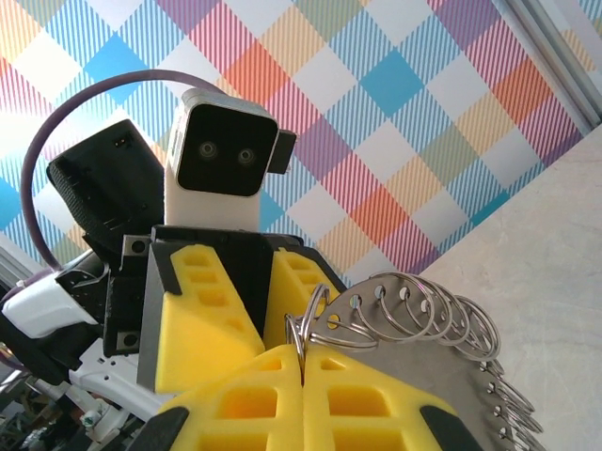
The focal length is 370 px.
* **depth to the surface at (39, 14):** 62.8 centimeters
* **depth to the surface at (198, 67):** 65.5 centimeters
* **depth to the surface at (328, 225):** 72.9 centimeters
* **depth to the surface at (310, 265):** 17.1 centimeters
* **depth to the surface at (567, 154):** 64.0 centimeters
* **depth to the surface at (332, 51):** 65.6 centimeters
